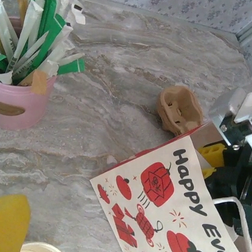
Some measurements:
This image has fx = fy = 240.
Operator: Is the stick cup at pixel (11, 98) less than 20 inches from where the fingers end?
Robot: Yes
